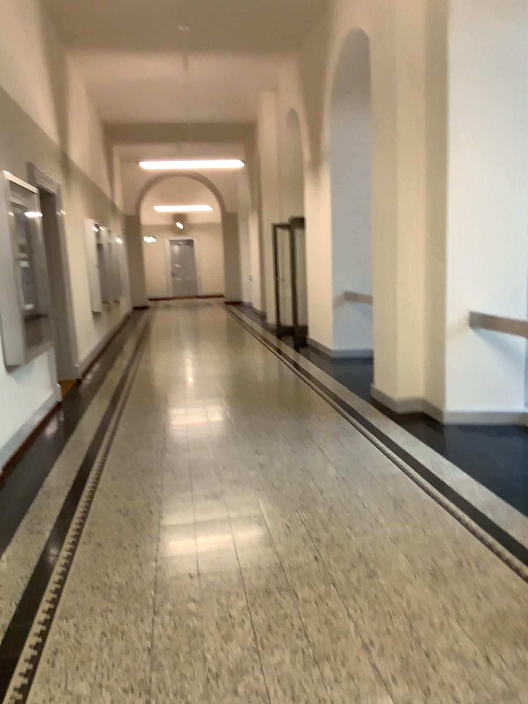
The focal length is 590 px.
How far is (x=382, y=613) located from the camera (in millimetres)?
2420

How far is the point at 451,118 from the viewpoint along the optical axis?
15.4ft

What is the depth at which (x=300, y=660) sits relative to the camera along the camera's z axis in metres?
2.17

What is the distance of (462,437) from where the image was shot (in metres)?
4.67

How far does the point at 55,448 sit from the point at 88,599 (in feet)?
7.88

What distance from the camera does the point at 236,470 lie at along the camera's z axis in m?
4.15

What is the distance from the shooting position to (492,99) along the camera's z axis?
14.9ft

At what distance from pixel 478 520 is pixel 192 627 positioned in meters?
1.68

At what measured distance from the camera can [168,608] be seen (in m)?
2.52

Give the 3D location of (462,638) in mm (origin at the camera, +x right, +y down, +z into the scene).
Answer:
(756, 1106, 2254)

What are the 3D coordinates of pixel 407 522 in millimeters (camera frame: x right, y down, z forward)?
(778, 946, 3219)

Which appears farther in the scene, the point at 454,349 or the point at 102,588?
the point at 454,349

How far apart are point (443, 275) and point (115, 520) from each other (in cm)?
314

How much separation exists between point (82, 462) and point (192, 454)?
2.72 ft

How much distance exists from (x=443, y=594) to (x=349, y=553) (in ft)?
1.71

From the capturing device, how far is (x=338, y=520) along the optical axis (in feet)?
10.8

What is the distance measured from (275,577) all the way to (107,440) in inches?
104

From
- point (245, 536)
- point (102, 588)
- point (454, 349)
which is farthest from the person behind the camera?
point (454, 349)

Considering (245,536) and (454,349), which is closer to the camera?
(245,536)

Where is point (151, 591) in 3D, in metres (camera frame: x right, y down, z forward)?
(-0.51, 1.09, 2.65)

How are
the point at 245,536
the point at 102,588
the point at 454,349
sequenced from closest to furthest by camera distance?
the point at 102,588 < the point at 245,536 < the point at 454,349

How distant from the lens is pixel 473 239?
4.73 meters
